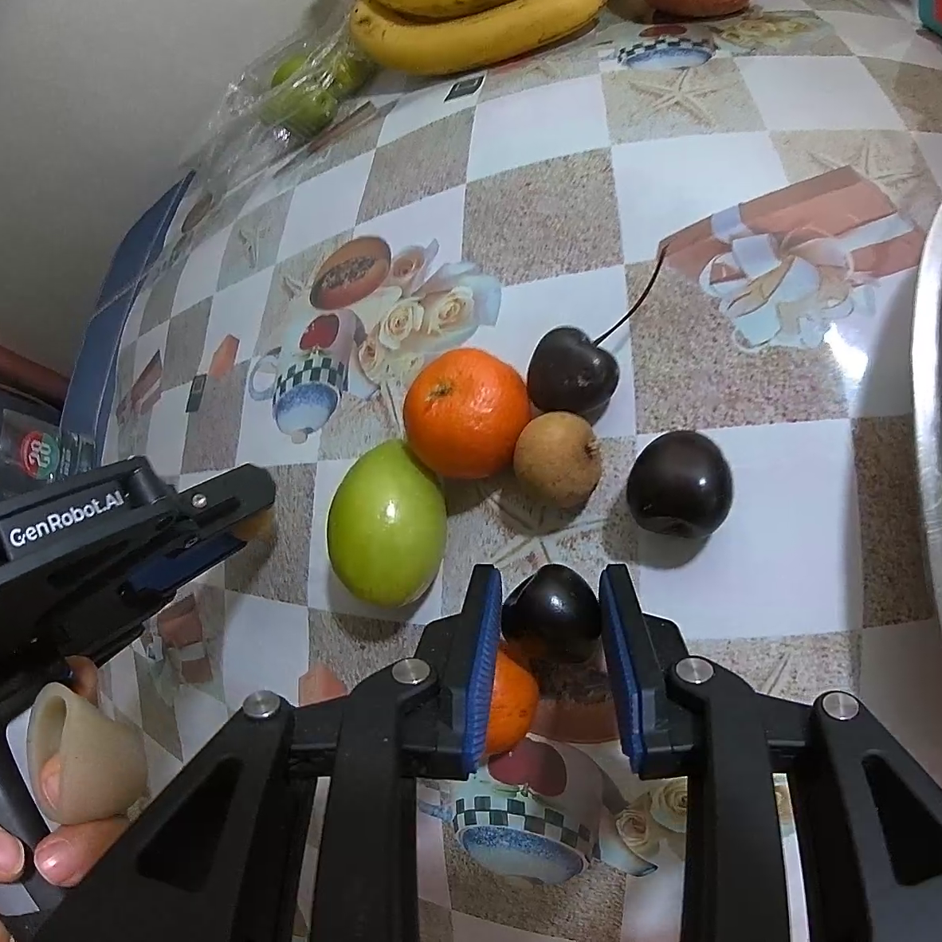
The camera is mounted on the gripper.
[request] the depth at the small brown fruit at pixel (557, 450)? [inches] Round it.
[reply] Roughly 5 inches
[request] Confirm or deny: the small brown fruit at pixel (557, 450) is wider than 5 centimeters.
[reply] No
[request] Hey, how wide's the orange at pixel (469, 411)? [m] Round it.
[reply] Roughly 0.04 meters
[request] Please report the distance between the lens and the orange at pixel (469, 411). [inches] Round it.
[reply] Roughly 5 inches
